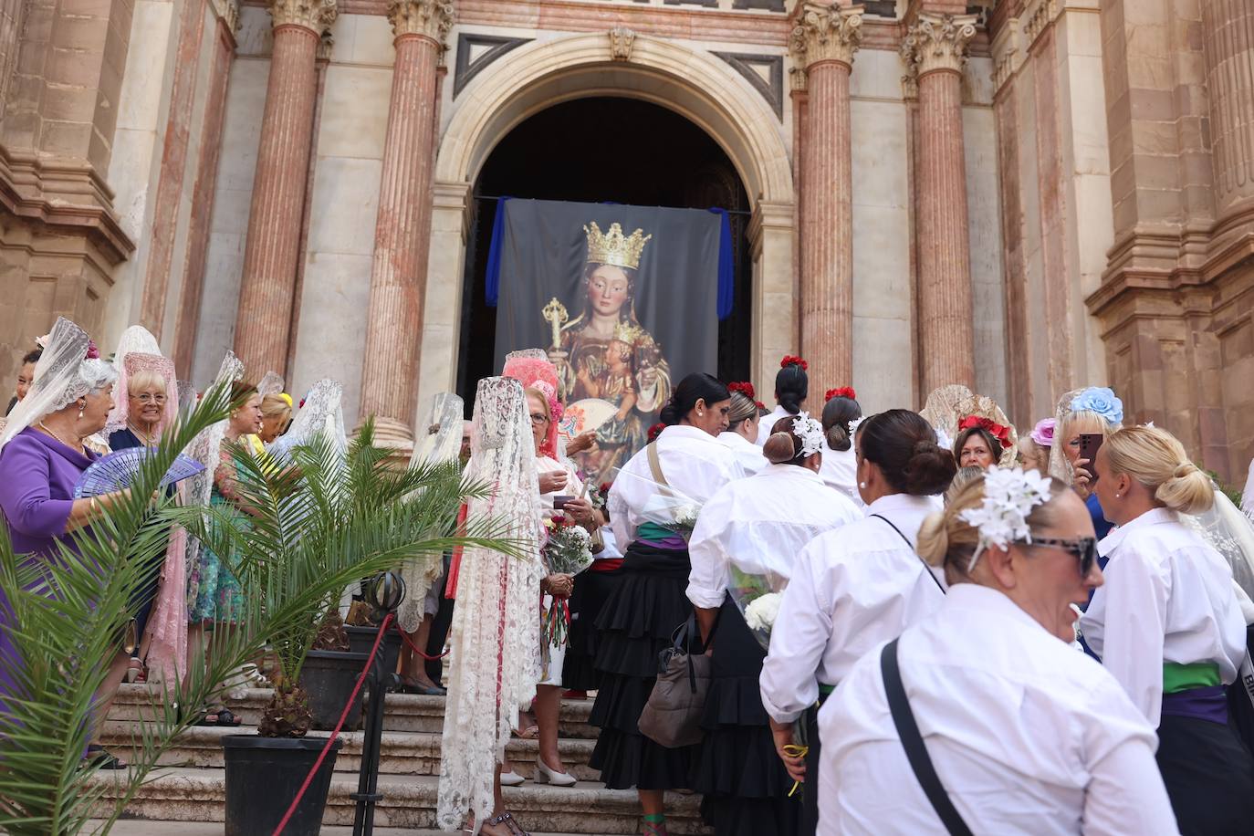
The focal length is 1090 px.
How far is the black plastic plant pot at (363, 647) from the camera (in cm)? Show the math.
Edges: (347, 641), (401, 641)
Real size ≈ 33.2 cm
Apparent size = 401 − 347 = 54 px
Depth = focal length × real size / apparent size = 1090 × 33.2 / 54 = 670.1 cm
